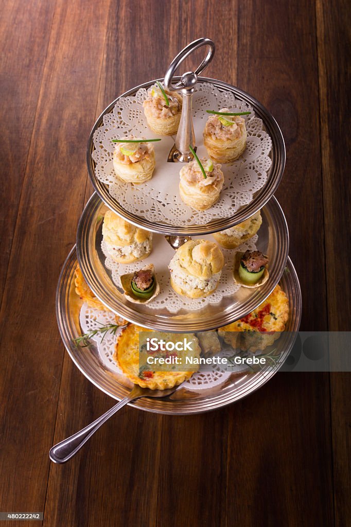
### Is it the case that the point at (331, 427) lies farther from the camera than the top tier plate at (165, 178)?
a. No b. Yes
b

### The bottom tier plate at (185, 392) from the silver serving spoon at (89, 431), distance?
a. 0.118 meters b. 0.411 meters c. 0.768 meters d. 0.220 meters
a

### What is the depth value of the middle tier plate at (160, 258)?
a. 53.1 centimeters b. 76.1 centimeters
b

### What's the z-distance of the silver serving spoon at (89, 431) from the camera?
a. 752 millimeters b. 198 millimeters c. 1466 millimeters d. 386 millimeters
a

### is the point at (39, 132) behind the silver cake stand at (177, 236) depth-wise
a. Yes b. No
a

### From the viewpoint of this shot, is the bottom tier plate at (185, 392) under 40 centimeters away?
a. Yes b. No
b

